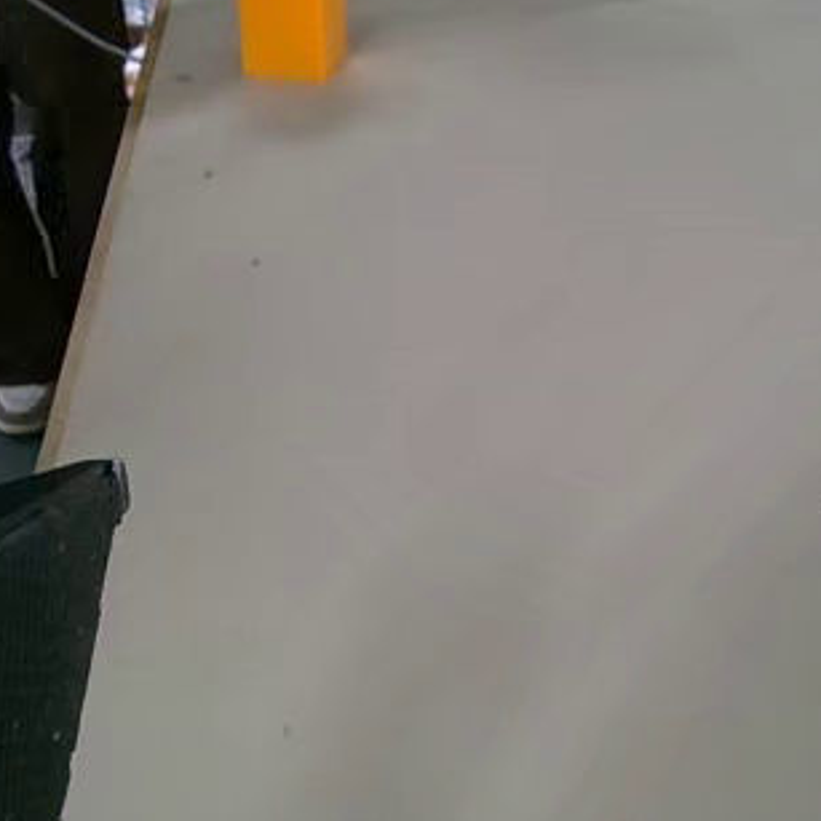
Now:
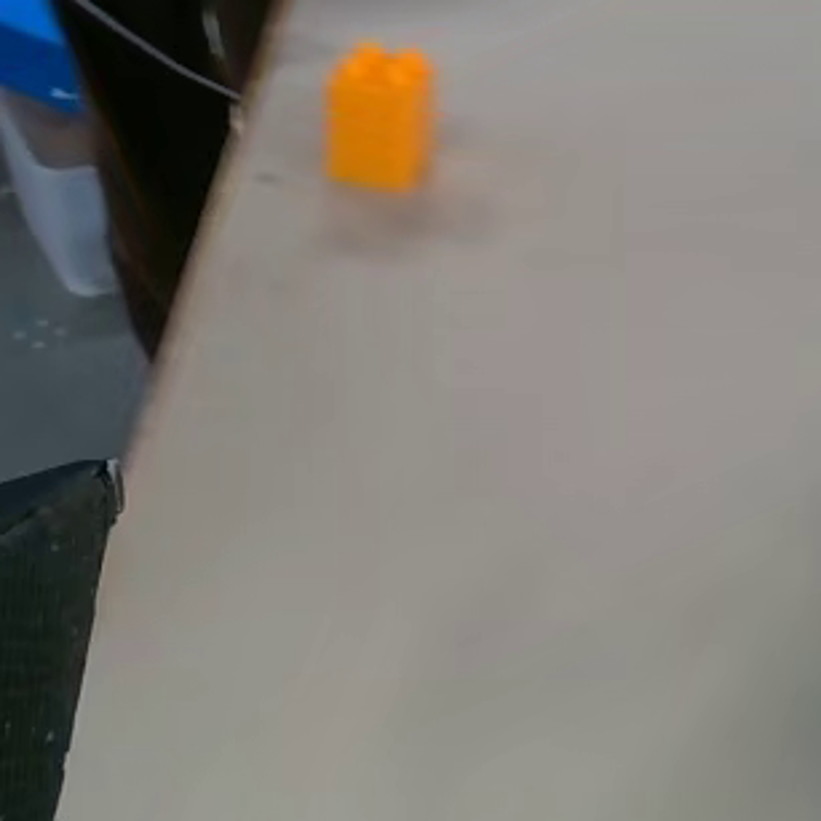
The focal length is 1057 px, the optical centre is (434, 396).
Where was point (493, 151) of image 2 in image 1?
[407, 43]
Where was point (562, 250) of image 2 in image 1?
[484, 124]
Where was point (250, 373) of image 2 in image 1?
[186, 248]
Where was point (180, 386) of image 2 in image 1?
[117, 264]
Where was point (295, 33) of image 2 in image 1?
out of view
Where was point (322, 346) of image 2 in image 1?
[256, 221]
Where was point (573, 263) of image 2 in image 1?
[496, 135]
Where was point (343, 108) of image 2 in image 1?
[256, 0]
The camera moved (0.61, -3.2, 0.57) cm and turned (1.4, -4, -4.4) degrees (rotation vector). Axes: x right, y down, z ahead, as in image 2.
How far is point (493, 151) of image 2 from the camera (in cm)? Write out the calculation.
Match in image 1: (407, 43)
Lens distortion: small
With the camera's turn undone = (407, 43) rotated by (-1.4, 4, 4.4) degrees = (507, 73)
Shift in y = 73 - 151 = -78 px
Pixels from centre = 73 - 396 = -323 px
Depth = (focal length * move down - pixels from centre * move ahead) / shift = (1057 * (-3.2) - (-323) * 0.57) / (-78) = (-3382.4 - (-184.11)) / (-78) = -3198.29 / (-78) = 41.0 cm
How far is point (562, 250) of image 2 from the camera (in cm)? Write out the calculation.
Match in image 1: (484, 124)
Lens distortion: small
With the camera's turn undone = (484, 124) rotated by (-1.4, 4, 4.4) degrees = (578, 157)
Shift in y = 157 - 250 = -93 px
Pixels from centre = 157 - 396 = -239 px
Depth = (focal length * move down - pixels from centre * move ahead) / shift = (1057 * (-3.2) - (-239) * 0.57) / (-93) = (-3382.4 - (-136.23)) / (-93) = -3246.17 / (-93) = 34.9 cm
